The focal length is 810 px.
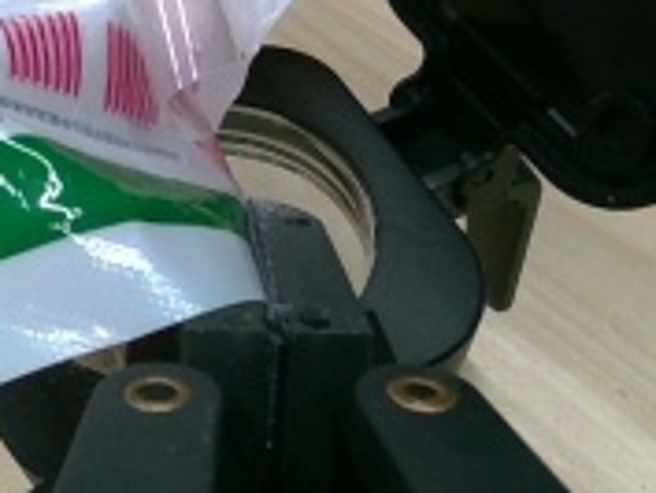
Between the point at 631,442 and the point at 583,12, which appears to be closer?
the point at 583,12

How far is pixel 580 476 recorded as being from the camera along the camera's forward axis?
193mm

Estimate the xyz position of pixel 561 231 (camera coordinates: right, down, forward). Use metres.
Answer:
(0.061, -0.004, 0.234)

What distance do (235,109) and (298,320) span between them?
6.7cm

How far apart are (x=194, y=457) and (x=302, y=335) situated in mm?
20

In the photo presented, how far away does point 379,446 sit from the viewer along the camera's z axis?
0.069m

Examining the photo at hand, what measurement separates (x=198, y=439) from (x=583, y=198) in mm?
75

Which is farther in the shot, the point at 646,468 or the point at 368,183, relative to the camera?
the point at 646,468

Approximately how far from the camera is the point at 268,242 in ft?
0.321

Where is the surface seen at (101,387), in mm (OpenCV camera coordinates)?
(-21, 13, 72)

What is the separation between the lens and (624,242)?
9.16 inches

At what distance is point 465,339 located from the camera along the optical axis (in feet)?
0.316

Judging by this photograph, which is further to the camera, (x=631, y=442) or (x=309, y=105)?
(x=631, y=442)

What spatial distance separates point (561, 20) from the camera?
120mm

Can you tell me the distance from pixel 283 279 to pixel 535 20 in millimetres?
61

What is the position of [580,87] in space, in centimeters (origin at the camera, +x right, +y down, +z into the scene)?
(3.4, -2.2, 12.0)

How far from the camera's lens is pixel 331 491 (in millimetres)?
81

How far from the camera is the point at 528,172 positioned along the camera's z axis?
146mm

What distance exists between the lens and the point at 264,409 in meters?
0.082

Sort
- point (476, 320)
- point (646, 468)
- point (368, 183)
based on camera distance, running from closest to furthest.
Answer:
point (476, 320) < point (368, 183) < point (646, 468)

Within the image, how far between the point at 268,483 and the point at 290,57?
0.090m

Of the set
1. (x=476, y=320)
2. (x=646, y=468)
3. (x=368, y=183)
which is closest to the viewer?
(x=476, y=320)
